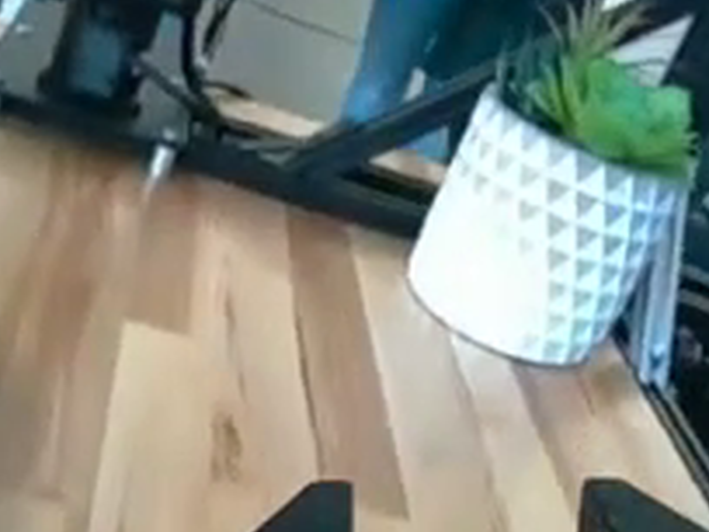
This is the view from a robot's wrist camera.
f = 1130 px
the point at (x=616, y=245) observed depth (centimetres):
63.1
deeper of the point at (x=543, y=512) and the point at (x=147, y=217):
point at (x=147, y=217)
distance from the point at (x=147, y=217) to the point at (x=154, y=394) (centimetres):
18.0
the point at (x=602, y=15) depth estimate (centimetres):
69.6
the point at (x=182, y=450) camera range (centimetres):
45.9
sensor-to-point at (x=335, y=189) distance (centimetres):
74.5
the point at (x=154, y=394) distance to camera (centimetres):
48.8
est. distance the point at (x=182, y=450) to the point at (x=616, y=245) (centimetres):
29.1
